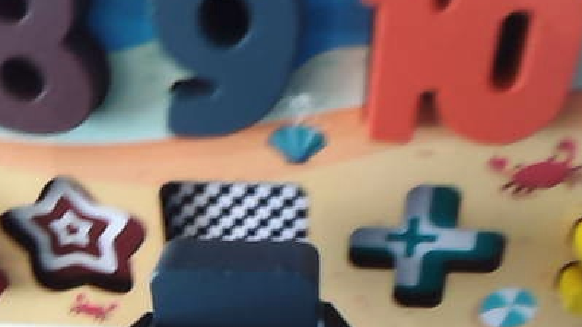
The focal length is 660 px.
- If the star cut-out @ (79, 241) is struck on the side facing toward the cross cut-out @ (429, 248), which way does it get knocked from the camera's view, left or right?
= left
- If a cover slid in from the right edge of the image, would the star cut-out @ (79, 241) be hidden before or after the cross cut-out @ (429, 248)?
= after
